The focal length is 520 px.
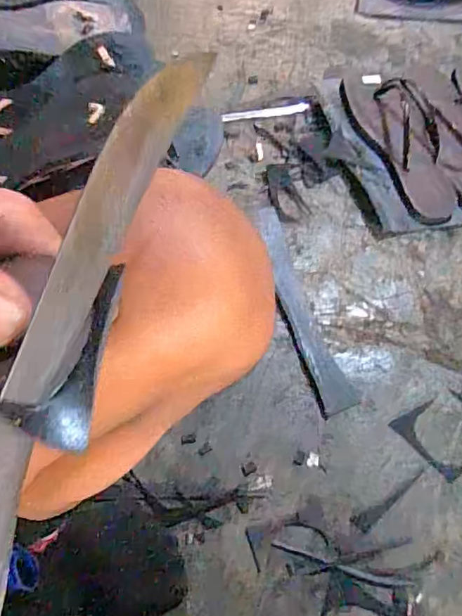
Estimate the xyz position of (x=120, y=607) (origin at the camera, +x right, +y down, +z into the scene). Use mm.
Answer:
(-101, 274, 457)

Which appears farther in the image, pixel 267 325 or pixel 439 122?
pixel 439 122

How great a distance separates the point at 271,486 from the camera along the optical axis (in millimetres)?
504

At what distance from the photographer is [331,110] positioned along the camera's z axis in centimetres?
71.0

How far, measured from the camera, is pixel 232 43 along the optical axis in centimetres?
76.9

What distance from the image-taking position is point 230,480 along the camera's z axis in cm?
50.5

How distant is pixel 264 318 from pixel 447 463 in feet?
1.221

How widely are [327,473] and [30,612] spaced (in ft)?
0.990

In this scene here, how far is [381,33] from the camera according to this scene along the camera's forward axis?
795 millimetres

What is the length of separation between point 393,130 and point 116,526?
1.852ft

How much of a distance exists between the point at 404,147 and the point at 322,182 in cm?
10.9

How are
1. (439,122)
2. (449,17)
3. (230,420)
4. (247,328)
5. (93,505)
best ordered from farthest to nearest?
(449,17)
(439,122)
(230,420)
(93,505)
(247,328)

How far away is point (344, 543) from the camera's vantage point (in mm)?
482

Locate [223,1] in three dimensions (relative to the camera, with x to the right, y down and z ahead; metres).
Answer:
(-0.012, -0.452, 0.810)

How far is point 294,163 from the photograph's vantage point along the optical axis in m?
0.676

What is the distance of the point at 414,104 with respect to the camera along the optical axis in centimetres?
69.7

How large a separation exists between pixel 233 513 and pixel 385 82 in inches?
22.27

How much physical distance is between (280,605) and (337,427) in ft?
0.571

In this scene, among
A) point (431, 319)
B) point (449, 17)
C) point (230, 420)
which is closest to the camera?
point (230, 420)

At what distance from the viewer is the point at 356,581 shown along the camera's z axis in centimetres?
46.7

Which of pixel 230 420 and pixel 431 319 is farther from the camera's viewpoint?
pixel 431 319

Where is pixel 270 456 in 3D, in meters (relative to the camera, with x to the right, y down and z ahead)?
(0.039, 0.149, 0.516)

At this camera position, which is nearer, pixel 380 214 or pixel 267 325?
pixel 267 325
